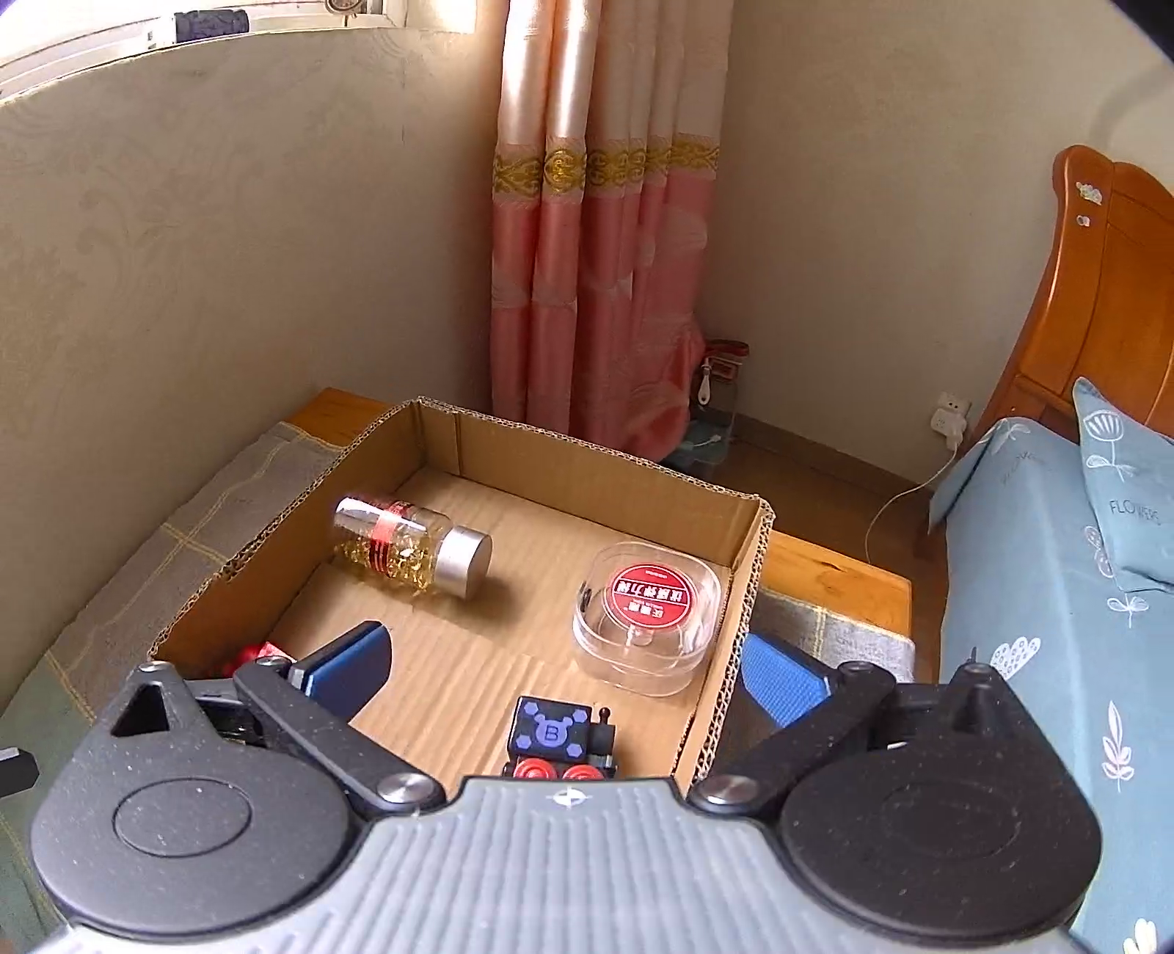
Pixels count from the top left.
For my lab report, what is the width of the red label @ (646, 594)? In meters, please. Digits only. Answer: 0.047
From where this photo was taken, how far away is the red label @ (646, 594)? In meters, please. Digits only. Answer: 0.284
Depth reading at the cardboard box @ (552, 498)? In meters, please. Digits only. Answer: 0.380
